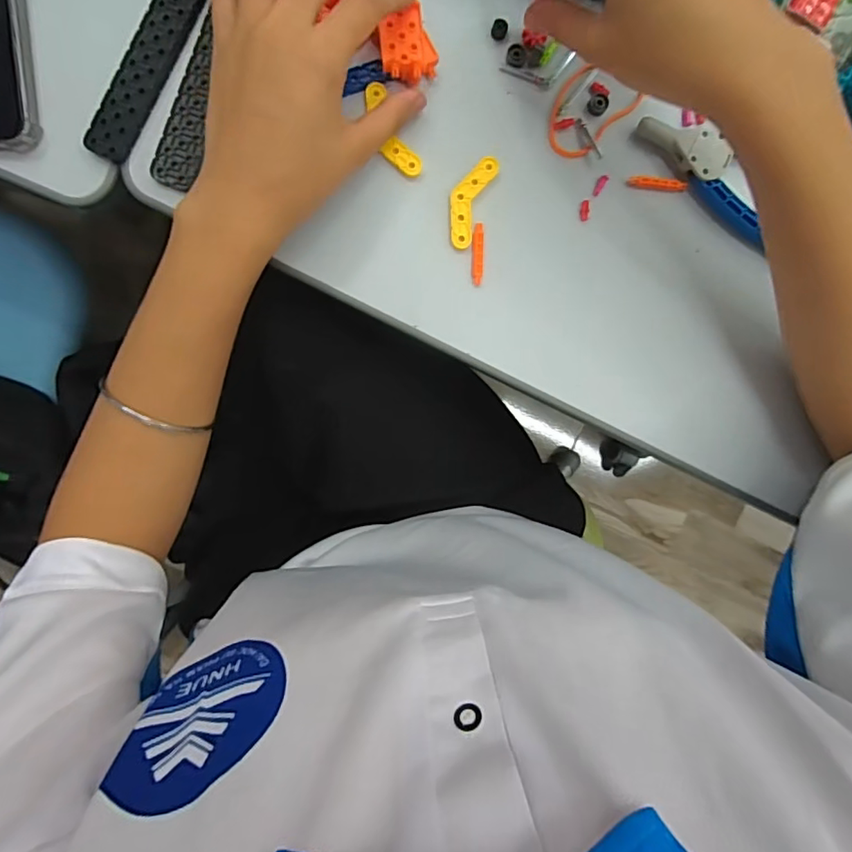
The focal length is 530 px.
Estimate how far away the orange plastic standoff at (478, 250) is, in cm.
33.1
